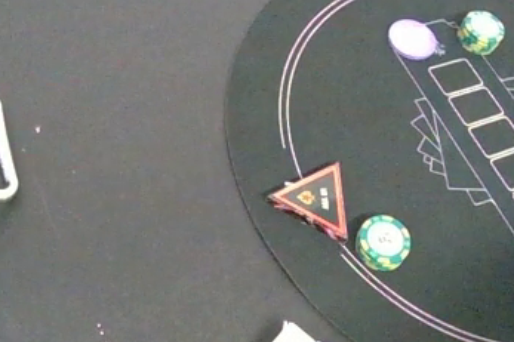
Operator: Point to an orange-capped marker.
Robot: orange-capped marker not found
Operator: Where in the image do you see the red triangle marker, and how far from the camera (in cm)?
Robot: column 313, row 197, 45.0 cm
